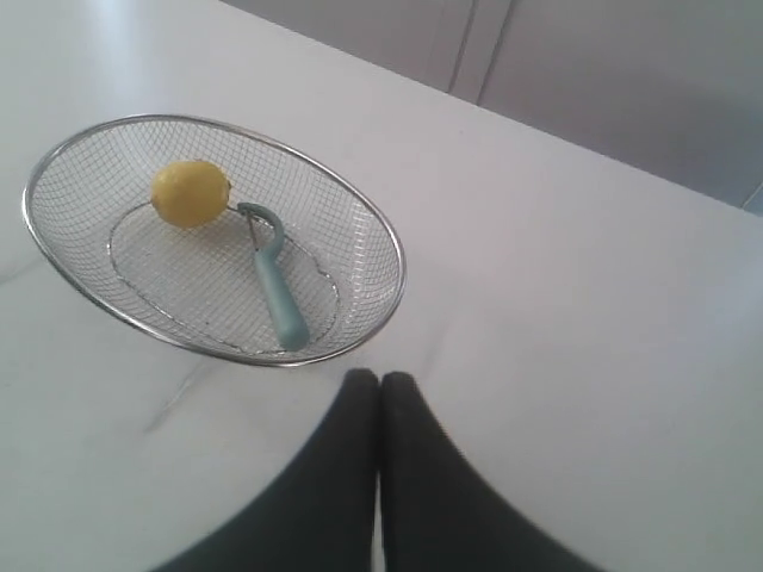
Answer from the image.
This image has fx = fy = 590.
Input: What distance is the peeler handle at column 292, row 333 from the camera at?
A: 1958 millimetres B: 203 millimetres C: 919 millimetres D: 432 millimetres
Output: D
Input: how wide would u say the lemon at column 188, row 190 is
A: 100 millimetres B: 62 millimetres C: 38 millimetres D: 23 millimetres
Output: B
